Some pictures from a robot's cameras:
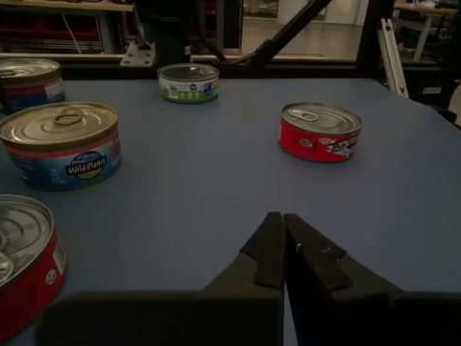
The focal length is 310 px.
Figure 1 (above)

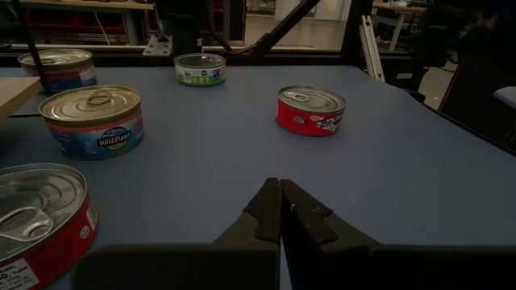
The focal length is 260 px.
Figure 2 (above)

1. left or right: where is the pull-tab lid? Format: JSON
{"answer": "left"}
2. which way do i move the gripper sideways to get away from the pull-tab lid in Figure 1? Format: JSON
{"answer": "right"}
